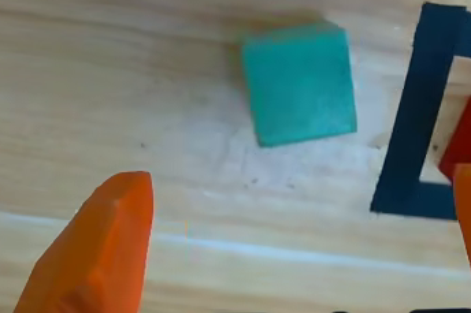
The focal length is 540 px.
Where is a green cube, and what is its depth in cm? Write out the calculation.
Location: (300, 85)
Edge pixels: (248, 93), (351, 74)
Size in the image = sqrt((351 - 248)^2 + (93 - 74)^2) = 105 px
Physical size ≈ 4.0 cm
Distance = focal length * physical size / size in the image = 540 * 4.0 / 105 = 20.6 cm
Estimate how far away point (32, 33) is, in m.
0.229
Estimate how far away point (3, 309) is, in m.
0.273
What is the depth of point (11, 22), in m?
0.227
